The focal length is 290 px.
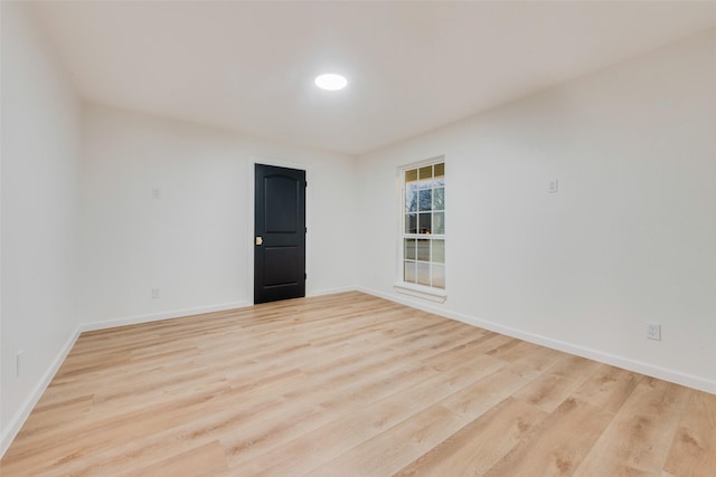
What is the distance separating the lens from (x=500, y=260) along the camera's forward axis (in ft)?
10.4

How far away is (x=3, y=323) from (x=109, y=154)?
2.46 meters

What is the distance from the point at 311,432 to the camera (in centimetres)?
157

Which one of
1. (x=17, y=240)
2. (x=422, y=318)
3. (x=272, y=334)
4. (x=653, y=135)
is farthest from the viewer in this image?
(x=422, y=318)

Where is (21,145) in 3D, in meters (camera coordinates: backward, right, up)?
(-1.64, -1.88, 0.52)

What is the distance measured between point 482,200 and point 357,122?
179 centimetres

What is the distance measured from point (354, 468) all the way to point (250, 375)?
45.6 inches

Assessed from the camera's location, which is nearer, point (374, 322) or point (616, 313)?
point (616, 313)

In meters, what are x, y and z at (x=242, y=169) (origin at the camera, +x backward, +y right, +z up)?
(-4.09, -1.62, 0.97)

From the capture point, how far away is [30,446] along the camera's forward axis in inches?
56.9

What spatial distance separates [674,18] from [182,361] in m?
4.28

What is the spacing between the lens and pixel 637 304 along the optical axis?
228 cm

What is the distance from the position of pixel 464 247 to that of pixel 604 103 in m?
1.82

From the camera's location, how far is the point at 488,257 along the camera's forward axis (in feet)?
10.8

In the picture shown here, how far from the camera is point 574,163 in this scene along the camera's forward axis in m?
2.60

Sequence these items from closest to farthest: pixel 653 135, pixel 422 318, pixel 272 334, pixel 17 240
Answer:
pixel 17 240 < pixel 653 135 < pixel 272 334 < pixel 422 318

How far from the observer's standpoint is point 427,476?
130 cm

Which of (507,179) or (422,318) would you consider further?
(422,318)

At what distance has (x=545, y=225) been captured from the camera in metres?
2.80

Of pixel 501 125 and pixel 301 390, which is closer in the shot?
pixel 301 390

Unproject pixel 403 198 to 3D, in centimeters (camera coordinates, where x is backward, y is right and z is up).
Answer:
(-459, 71, 63)

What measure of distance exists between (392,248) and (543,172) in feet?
7.73

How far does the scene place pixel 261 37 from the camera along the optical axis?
6.82ft
